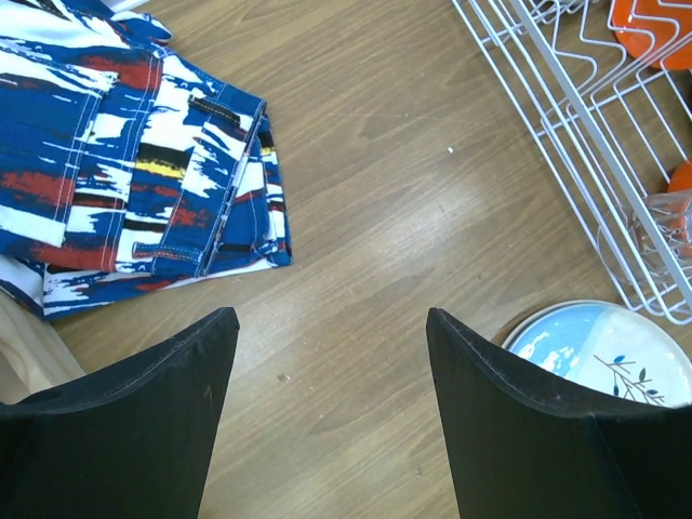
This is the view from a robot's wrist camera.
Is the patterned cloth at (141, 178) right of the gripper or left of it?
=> Left
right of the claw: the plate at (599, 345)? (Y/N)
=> Y
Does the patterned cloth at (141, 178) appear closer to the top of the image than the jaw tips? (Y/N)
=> Y
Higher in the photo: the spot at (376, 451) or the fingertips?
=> The fingertips
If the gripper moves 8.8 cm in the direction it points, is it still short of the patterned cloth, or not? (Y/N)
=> Y
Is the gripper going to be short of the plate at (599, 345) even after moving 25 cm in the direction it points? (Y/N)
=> N
